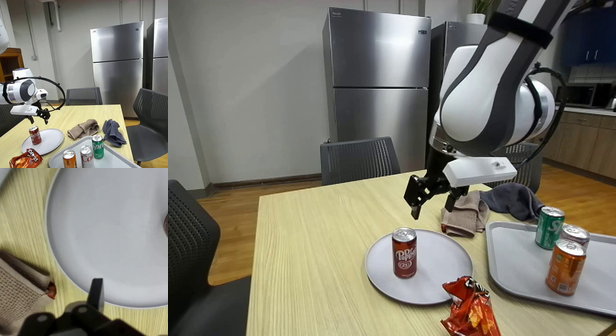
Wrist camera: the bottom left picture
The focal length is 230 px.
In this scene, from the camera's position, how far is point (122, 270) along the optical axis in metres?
0.328

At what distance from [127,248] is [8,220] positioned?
156 millimetres

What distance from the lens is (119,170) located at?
0.257 meters

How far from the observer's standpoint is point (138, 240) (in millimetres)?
300

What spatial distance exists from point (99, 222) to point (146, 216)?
0.060 m

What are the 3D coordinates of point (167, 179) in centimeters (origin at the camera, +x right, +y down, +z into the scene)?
(9.6, -8.4, 25.6)

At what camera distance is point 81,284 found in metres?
0.334

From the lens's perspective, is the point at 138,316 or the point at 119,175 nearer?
the point at 119,175

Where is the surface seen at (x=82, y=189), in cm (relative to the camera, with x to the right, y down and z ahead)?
(-0.2, -7.3, 27.1)

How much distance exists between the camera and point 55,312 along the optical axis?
0.385 meters

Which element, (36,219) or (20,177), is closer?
(20,177)

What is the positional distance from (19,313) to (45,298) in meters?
0.043

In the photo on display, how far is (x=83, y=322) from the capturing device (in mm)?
103

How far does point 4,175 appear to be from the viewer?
0.259m

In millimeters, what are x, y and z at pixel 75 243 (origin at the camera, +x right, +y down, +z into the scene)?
(-10, -11, 308)

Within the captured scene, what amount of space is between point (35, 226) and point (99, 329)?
234 millimetres

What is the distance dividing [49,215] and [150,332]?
0.906 feet

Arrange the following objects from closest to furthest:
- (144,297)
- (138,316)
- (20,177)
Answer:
(20,177) → (144,297) → (138,316)

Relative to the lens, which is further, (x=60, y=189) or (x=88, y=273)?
(x=88, y=273)

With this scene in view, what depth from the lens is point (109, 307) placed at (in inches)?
14.68

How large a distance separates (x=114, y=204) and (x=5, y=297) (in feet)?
0.621

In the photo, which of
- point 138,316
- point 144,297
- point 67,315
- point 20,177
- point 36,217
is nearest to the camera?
point 67,315

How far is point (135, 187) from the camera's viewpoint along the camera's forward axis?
0.265 m
